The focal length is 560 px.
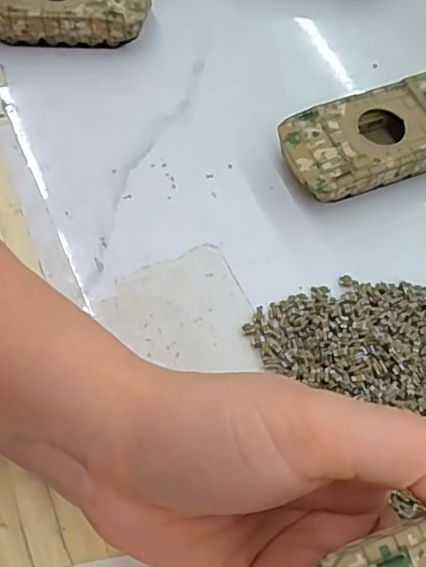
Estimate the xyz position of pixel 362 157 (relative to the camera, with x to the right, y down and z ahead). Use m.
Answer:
(0.075, -0.063, 0.290)

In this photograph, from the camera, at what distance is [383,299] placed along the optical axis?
0.270 meters

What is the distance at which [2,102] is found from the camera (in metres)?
0.325

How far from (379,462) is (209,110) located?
0.249 meters

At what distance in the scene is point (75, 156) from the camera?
0.312 metres

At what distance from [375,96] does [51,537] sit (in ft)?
0.875

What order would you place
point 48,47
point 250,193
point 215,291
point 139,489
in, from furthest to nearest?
point 48,47, point 250,193, point 215,291, point 139,489

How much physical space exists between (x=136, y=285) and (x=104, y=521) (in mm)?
136

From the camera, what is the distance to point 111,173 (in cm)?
30.7

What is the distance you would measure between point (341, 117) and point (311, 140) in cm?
2.2

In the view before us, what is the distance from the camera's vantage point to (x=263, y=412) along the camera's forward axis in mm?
139

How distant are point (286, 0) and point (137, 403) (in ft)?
1.085

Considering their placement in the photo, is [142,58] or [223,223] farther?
[142,58]

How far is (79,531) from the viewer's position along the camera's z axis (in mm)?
216

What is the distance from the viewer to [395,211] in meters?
0.307

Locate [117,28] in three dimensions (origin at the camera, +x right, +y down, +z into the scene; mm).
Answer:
(-54, -144, 335)

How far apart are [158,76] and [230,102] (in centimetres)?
4.5

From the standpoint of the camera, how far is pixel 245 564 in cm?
16.8

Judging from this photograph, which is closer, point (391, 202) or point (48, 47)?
point (391, 202)

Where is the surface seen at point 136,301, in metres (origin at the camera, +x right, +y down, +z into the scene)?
(-0.037, 0.009, 0.273)

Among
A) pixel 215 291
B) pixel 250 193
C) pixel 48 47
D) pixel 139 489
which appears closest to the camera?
pixel 139 489

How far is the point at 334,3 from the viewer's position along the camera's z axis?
39.0 cm

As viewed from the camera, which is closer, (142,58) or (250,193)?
(250,193)
